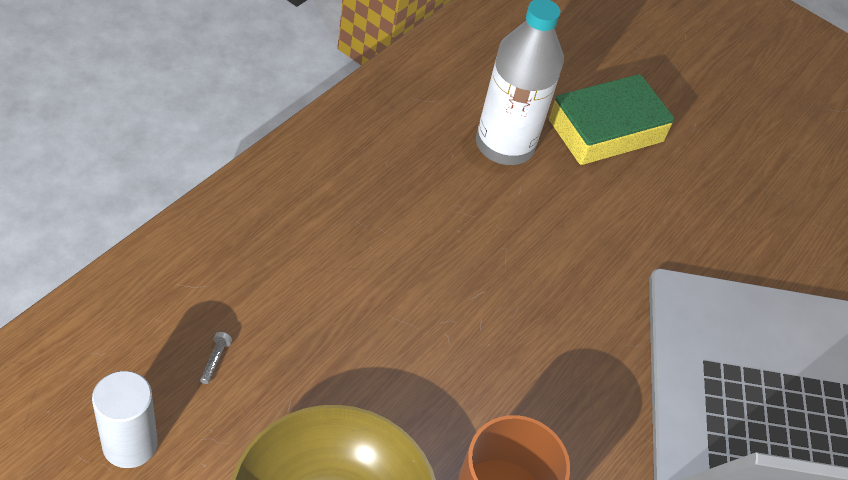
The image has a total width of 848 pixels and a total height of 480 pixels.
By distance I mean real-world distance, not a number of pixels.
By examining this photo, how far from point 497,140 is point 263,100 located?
1.112 m

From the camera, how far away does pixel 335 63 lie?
2229 mm

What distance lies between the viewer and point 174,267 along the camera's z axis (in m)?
1.002

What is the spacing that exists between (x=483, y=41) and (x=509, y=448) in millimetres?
524

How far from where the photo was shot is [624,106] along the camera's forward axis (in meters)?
1.159

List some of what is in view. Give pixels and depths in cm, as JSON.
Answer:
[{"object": "bottle", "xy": [521, 87], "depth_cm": 104.7}, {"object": "cylinder", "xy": [125, 418], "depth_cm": 81.6}]

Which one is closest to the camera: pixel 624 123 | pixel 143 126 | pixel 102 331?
pixel 102 331

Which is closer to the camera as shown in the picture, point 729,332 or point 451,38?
point 729,332

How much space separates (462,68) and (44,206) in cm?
100.6

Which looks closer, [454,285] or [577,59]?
[454,285]

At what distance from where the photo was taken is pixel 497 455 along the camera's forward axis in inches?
36.11

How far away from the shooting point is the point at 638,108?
3.806 ft

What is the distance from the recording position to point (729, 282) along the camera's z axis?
3.497ft

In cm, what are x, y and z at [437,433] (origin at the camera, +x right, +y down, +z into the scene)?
(1.2, 16.6, 93.6)

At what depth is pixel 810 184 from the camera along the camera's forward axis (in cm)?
117.9

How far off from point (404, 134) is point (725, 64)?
41.0 cm

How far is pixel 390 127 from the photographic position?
3.756 ft

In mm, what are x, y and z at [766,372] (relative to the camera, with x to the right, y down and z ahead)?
(316, 122, 1006)
